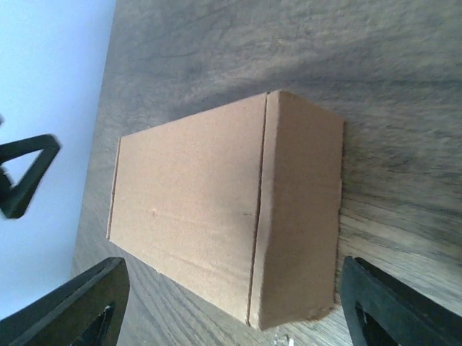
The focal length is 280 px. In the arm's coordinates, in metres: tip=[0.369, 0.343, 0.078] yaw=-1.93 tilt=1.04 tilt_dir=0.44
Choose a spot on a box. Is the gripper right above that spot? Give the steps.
Box: at (227, 191)
Spot straight below the gripper: (265, 271)
Gap right in the picture ≈ -0.017 m
Gap up in the picture ≈ 0.031 m
Picture right, in the arm's axes = (cos(yaw), sin(yaw)) = (cos(-1.93), sin(-1.93)) = (-0.352, -0.936)
Picture up, in the arm's axes = (-sin(yaw), cos(yaw)) = (0.936, -0.352)
Move = gap right × picture right + gap up × picture up = -0.017 × (-0.352, -0.936) + 0.031 × (0.936, -0.352) = (0.035, 0.005) m
Target = tip + move = (0.369, 0.343) + (0.035, 0.005) = (0.404, 0.348) m
Distance to move = √(0.035² + 0.005²) = 0.035 m
Lined up (within 0.02 m)? 0.035 ≥ 0.02, so no
